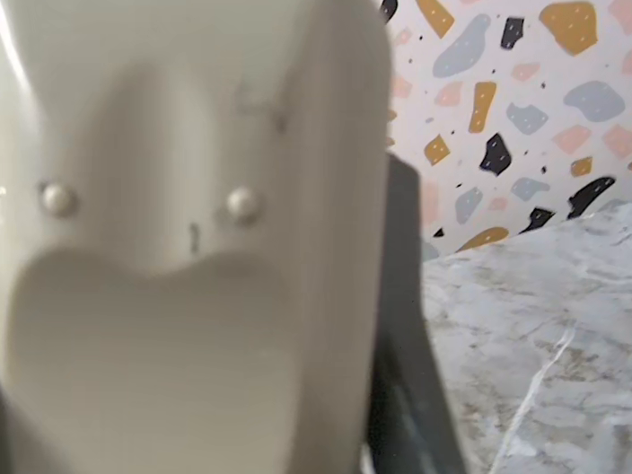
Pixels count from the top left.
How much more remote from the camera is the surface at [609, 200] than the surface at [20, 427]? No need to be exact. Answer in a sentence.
Measured from the camera, the surface at [609, 200] sits behind the surface at [20, 427] by 756 millimeters.
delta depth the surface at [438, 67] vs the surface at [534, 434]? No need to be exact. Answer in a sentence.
Compared with the surface at [534, 434], the surface at [438, 67] is farther from the lens by 218 millimeters.
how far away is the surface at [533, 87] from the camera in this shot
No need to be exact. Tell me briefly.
The surface at [533, 87] sits 739 millimeters from the camera.
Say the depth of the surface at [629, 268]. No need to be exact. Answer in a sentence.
In camera coordinates, the surface at [629, 268] has a depth of 639 millimeters.
